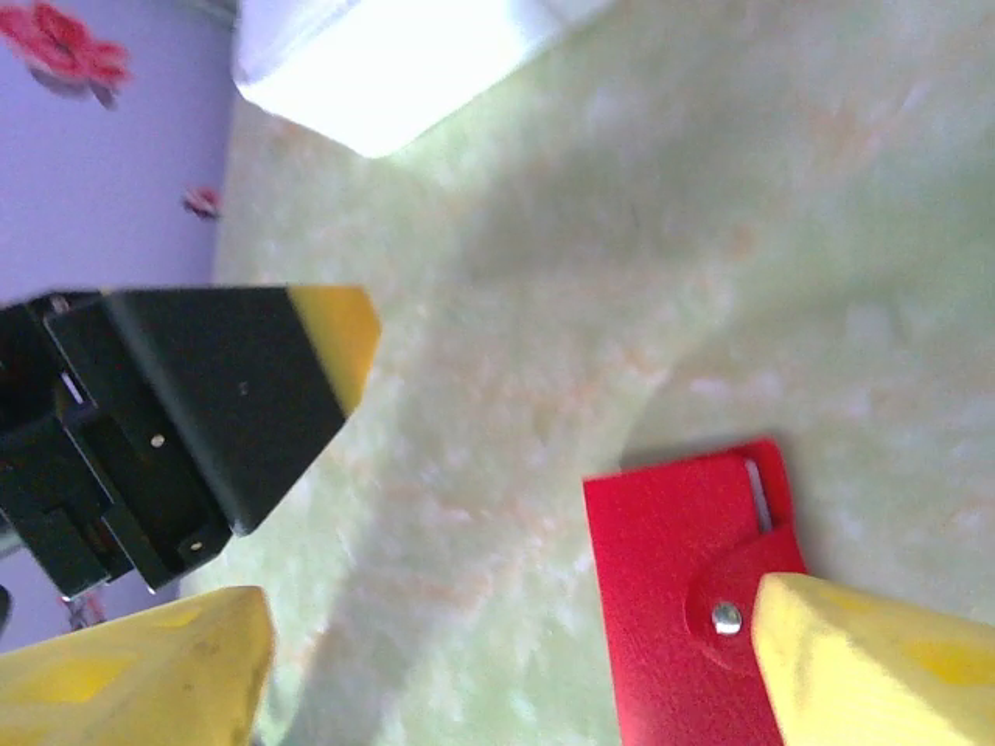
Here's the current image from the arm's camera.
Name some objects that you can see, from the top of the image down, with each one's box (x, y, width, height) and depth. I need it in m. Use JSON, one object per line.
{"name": "white box", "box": [235, 0, 378, 157], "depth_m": 0.339}
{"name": "red leather wallet", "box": [585, 440, 220, 306], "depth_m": 0.219}

